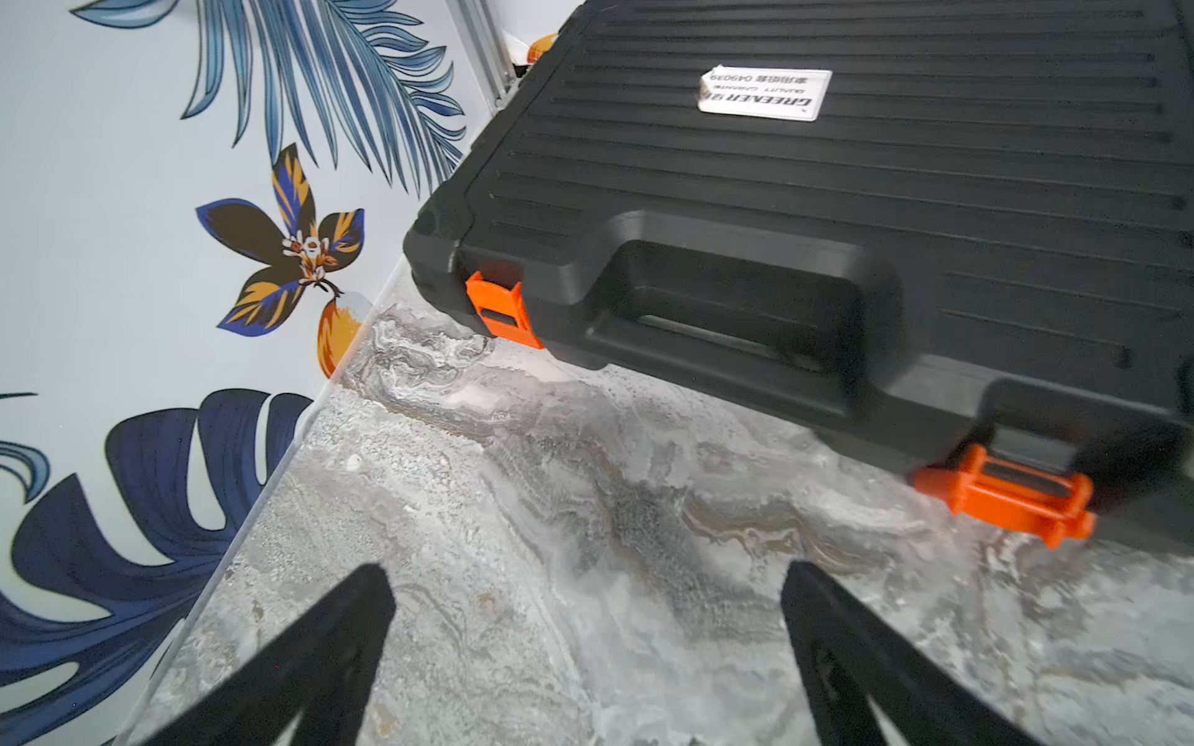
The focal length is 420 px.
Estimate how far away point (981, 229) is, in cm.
15.5
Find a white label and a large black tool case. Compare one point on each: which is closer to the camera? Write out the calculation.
White label: at (748, 91), depth ≈ 22.7 cm
Large black tool case: at (914, 270), depth ≈ 15.3 cm
Comparison: 15.3 < 22.7
Answer: large black tool case
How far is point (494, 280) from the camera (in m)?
0.221
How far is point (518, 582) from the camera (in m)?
0.204
